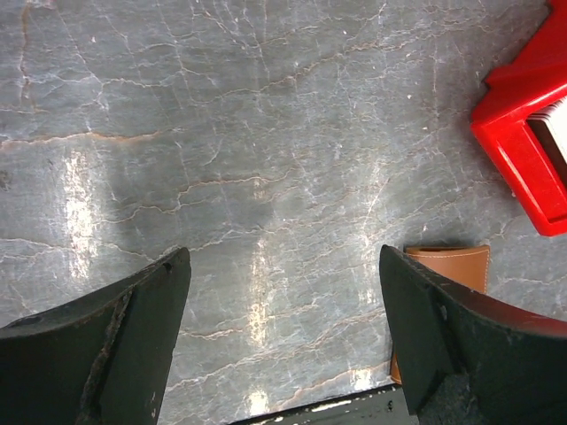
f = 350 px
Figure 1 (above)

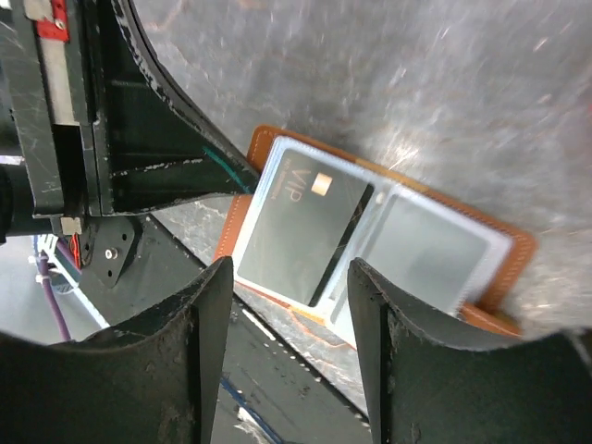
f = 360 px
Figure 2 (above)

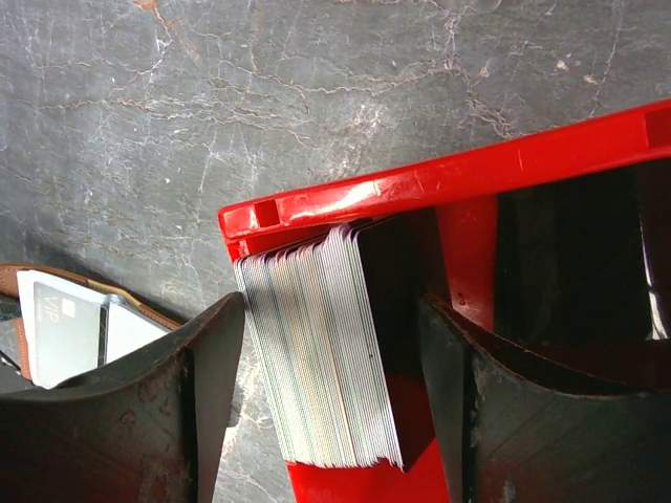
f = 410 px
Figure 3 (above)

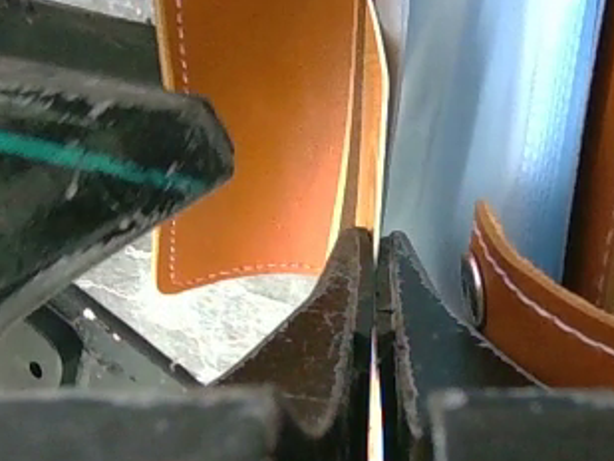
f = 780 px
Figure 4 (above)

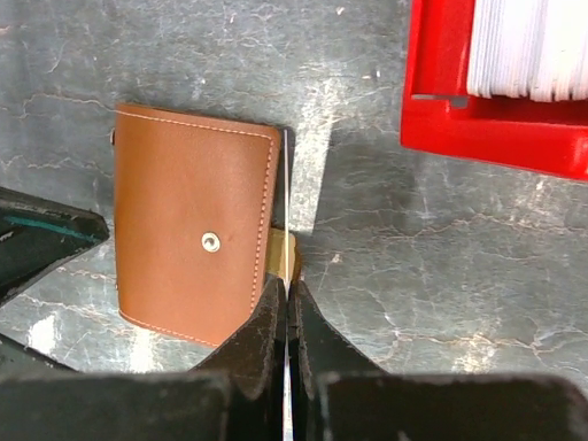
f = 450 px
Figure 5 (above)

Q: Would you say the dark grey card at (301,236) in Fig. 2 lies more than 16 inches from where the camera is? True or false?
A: false
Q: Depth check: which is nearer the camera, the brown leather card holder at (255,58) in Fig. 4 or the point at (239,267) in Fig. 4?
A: the brown leather card holder at (255,58) in Fig. 4
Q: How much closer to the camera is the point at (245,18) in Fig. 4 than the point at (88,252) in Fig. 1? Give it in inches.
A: 1.5 inches
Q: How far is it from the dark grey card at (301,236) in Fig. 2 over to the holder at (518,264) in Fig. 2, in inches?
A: around 4.4 inches
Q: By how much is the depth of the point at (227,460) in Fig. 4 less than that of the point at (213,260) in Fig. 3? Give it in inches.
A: 7.5 inches
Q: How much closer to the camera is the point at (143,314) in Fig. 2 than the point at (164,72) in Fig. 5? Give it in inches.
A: 4.3 inches
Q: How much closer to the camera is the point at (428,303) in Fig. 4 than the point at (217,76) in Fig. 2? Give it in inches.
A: 6.2 inches
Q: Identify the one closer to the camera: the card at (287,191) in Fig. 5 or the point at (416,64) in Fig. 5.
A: the point at (416,64) in Fig. 5
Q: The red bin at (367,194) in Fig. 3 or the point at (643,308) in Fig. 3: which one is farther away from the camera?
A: the point at (643,308) in Fig. 3
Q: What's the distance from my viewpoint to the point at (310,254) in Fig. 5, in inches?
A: around 7.7 inches
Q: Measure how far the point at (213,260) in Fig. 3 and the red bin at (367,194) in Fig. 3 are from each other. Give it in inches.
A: around 5.8 inches
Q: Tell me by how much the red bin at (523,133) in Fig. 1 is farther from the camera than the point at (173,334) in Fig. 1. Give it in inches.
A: around 3.9 inches
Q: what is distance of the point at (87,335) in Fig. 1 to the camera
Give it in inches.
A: around 2.9 inches
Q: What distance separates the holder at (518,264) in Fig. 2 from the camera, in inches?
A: around 7.0 inches
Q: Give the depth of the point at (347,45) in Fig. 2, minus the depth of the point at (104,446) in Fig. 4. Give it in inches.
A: 7.2 inches
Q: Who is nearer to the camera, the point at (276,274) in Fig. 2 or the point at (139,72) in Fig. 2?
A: the point at (139,72) in Fig. 2
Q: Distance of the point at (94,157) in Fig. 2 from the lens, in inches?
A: around 5.9 inches
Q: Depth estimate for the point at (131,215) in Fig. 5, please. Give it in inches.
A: around 8.1 inches
